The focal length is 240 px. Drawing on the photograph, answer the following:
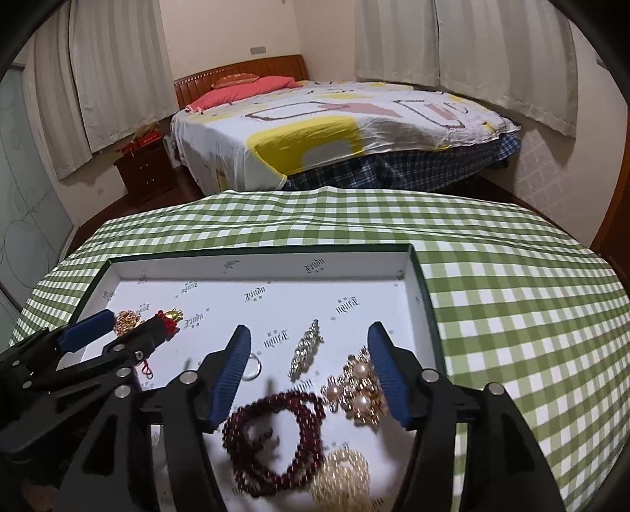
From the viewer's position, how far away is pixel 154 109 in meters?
1.46

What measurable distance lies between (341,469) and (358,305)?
0.392 feet

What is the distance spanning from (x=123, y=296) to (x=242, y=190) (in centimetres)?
26.9

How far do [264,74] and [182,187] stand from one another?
1.42 meters

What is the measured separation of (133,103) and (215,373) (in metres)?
2.45

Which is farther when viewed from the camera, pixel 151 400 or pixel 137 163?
pixel 137 163

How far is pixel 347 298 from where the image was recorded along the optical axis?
187mm

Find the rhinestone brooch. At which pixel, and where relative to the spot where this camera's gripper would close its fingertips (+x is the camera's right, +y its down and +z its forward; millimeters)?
(305, 349), offset (-3, 18, 32)

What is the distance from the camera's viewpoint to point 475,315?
0.16m

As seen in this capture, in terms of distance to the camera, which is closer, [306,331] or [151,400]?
[151,400]

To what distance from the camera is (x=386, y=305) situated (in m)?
0.18

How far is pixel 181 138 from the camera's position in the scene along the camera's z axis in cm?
117.7

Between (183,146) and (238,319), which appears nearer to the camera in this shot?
(238,319)

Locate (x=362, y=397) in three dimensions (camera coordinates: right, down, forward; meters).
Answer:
(0.030, 0.071, 0.118)

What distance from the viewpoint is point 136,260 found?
21.7cm

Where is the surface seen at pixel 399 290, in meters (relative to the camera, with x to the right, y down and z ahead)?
(0.074, 0.017, 0.185)

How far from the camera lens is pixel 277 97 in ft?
3.29

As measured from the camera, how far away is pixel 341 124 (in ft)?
1.26
